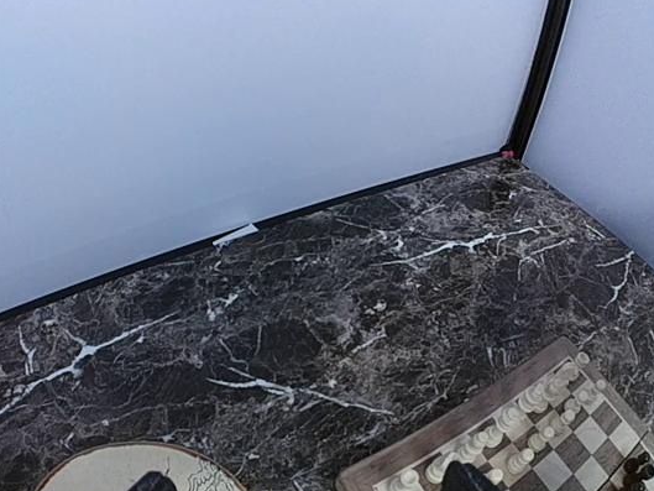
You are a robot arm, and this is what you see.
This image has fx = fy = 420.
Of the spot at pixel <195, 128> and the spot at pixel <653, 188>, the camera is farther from the spot at pixel <653, 188>.
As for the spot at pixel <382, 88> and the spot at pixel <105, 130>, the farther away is the spot at pixel <382, 88>.
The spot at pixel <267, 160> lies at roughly fifty-one centimetres from the camera.
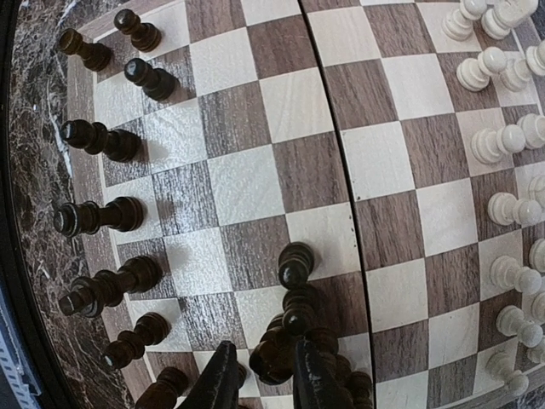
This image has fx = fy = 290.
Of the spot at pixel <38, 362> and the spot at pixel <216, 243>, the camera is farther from the spot at pixel <38, 362>.
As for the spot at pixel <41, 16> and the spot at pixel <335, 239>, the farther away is the spot at pixel <41, 16>.
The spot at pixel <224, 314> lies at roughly thirteen centimetres from the camera.
